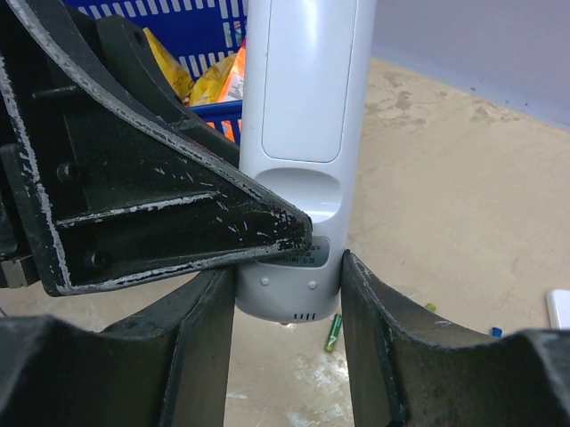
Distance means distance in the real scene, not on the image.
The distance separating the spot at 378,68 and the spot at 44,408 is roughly 69.7 cm.
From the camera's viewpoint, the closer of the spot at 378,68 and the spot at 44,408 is the spot at 44,408.
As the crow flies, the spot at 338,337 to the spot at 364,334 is 32.0 cm.
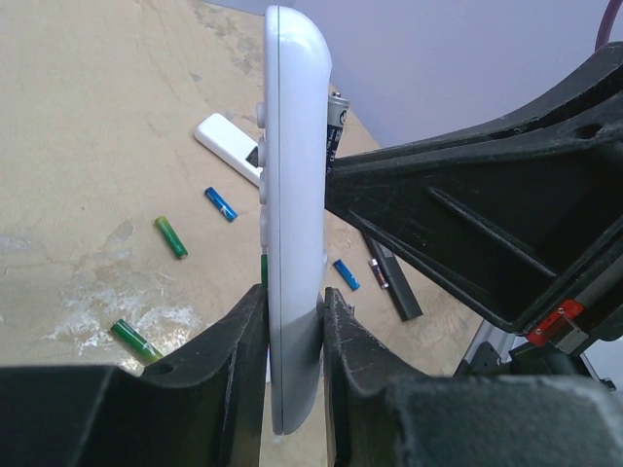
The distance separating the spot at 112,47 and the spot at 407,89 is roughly 50.7 cm.
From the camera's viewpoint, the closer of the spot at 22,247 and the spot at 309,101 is the spot at 309,101.
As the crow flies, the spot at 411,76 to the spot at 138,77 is 49.0 cm.
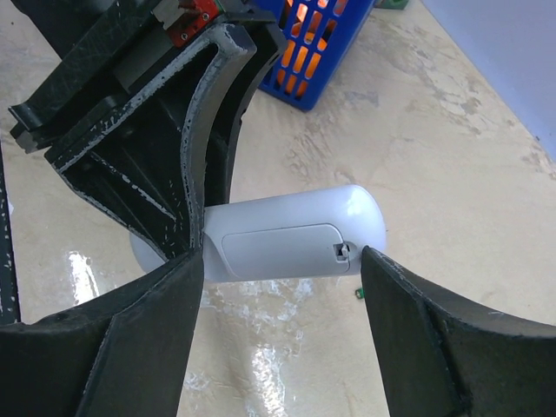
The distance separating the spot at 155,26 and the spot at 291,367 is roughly 28.1 cm.
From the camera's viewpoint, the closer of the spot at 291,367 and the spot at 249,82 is the spot at 249,82.
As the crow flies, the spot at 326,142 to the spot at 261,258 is 30.1 cm.
